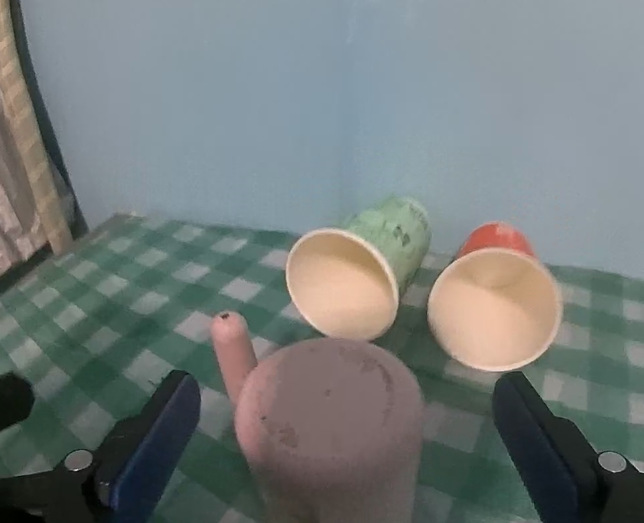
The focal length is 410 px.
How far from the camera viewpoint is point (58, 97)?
0.477 meters

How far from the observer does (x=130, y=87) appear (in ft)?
1.361

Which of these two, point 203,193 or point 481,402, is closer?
point 481,402

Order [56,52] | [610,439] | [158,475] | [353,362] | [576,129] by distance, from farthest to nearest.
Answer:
1. [56,52]
2. [576,129]
3. [610,439]
4. [353,362]
5. [158,475]

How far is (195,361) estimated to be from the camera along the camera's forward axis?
0.277 metres

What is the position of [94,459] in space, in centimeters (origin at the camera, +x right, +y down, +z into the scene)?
(-4.8, 4.0, 6.8)

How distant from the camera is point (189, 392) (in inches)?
3.95

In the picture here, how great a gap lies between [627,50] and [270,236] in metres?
0.383

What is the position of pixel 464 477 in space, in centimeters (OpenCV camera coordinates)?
(7.5, 11.6, 18.7)

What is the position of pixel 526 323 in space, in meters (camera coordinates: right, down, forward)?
(0.132, 0.039, 0.239)

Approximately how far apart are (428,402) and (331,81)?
0.281 metres

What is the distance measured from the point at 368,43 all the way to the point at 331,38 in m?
0.035

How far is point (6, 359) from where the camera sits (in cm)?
28.8

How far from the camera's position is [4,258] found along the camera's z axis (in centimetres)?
50.1

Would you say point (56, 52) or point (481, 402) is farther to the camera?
point (56, 52)

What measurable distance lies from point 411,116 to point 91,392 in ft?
1.119

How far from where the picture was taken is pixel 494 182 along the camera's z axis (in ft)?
1.092

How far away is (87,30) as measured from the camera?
0.379m

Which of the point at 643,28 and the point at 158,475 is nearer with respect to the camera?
the point at 158,475

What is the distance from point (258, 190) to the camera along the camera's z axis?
442 mm

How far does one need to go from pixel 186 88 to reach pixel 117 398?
0.310 m

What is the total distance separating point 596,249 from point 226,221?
0.404m

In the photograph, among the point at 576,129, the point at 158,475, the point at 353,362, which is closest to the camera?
the point at 158,475
